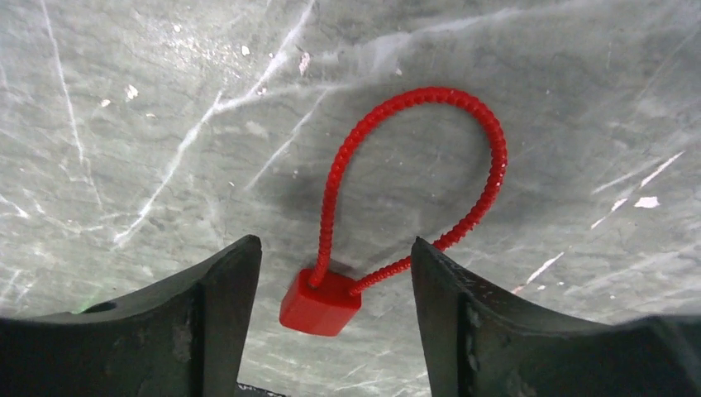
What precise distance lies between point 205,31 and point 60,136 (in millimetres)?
85

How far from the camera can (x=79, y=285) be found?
213 mm

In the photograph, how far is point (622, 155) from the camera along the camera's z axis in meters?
0.131

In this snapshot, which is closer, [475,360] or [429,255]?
[475,360]

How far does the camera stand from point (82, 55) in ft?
0.413

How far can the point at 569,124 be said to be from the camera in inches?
4.94

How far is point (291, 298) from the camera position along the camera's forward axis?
17.3 cm

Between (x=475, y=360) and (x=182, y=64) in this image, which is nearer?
(x=475, y=360)

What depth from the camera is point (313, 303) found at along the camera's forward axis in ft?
0.557

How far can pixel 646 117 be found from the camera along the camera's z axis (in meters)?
0.121

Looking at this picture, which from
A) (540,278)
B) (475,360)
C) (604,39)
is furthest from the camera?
(540,278)

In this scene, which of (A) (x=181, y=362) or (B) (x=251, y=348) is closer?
(A) (x=181, y=362)

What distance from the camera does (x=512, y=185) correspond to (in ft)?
0.470

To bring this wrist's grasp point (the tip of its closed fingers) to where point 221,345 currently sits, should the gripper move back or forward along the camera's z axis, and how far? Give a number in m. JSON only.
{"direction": "back", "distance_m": 0.046}

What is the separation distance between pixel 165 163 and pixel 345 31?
9.4 centimetres

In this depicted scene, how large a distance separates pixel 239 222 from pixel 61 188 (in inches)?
3.34

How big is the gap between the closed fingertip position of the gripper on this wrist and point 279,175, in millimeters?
36

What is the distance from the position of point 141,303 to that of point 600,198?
0.163 metres

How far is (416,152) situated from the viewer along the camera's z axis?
0.138 m

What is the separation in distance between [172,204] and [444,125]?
0.126 metres

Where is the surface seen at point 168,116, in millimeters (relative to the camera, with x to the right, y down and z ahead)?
(-70, -33, 138)

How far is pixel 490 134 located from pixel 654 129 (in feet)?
0.187

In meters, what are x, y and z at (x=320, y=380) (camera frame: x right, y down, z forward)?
(-0.021, 0.130, 0.259)

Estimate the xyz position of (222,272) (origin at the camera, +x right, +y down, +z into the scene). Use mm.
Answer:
(-37, 21, 103)

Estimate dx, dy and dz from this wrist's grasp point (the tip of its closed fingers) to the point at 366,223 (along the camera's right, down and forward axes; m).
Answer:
(0.014, -0.007, 0.013)

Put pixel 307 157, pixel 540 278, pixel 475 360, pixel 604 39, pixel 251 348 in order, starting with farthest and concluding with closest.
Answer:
1. pixel 251 348
2. pixel 540 278
3. pixel 307 157
4. pixel 604 39
5. pixel 475 360

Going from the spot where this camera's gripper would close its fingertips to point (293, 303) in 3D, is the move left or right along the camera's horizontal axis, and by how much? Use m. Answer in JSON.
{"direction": "left", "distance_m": 0.021}
